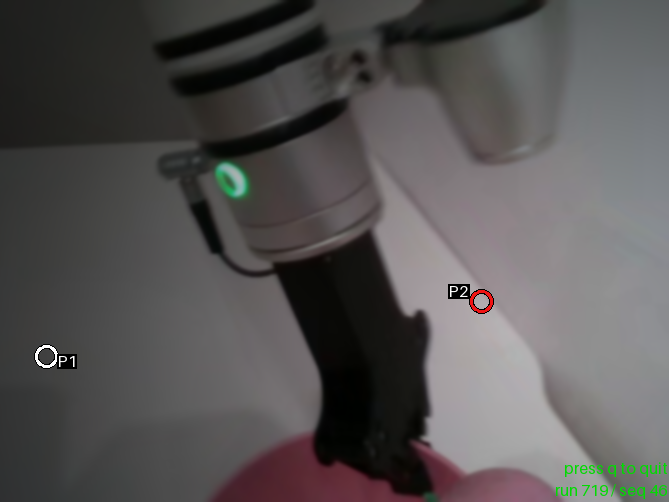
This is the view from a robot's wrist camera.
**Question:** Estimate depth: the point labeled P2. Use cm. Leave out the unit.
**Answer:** 61.2

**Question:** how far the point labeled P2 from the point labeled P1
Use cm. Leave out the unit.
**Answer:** 38.1

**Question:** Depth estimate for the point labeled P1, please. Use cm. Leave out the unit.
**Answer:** 47.3

